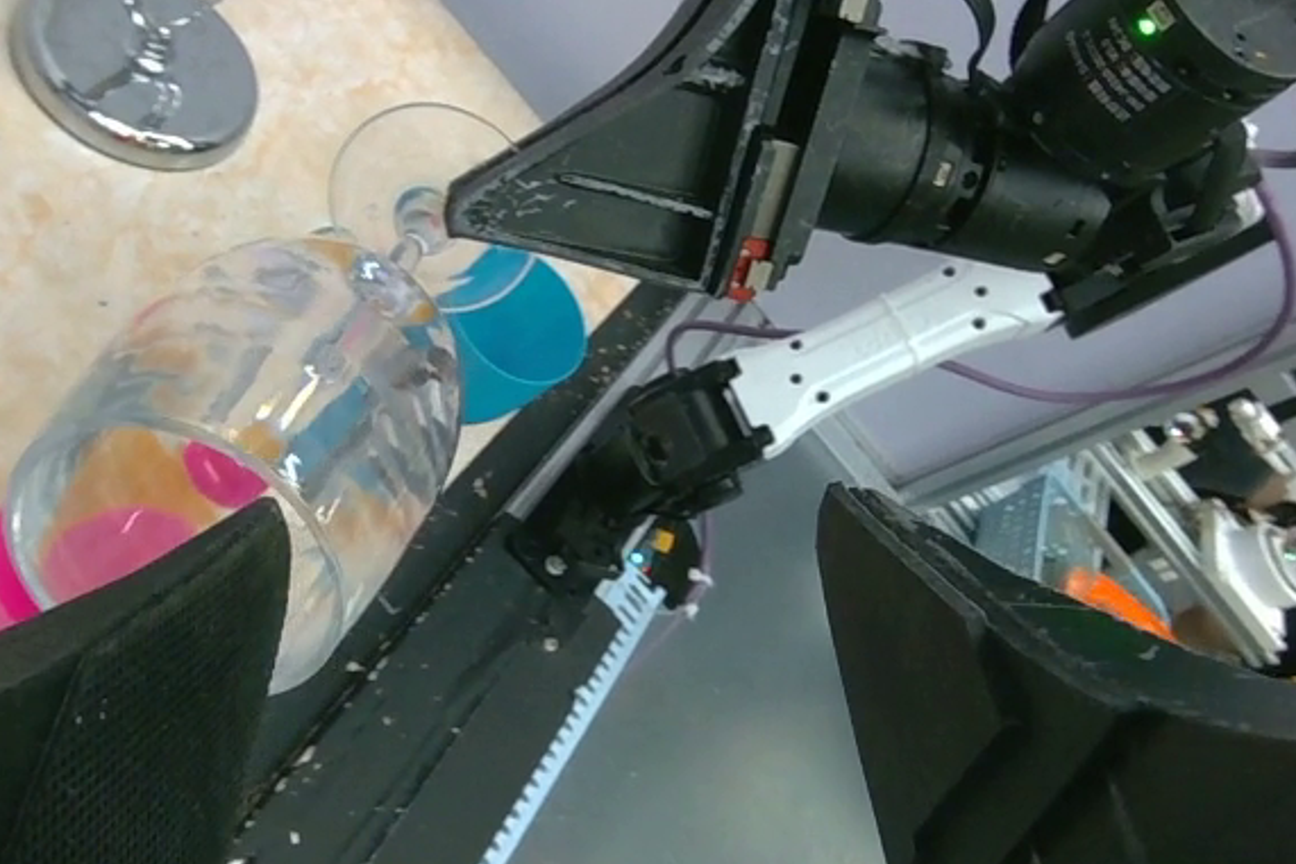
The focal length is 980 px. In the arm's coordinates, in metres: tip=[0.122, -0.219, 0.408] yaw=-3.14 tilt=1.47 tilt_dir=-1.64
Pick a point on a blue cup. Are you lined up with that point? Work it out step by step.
Blue cup: pixel (520, 334)
Where the gripper would land if lowered straight down: (24, 839)
Error right in the image ≈ 0.151 m
Error up in the image ≈ 0.249 m
Image right, in the arm's axes = (cos(yaw), sin(yaw)) = (cos(-3.14), sin(-3.14)) = (-1.000, -0.002)
Image up, in the arm's axes = (-sin(yaw), cos(yaw)) = (0.002, -1.000)
Move = error right · image right + error up · image up = 0.151 · (-1.000, -0.002) + 0.249 · (0.002, -1.000) = (-0.151, -0.249) m
Target = tip + move = (0.122, -0.219) + (-0.151, -0.249) = (-0.029, -0.468) m
Length of the move = √((-0.151)² + (-0.249)²) = 0.291 m
Lined up (within 0.02 m)? 0.291 ≥ 0.02, so no
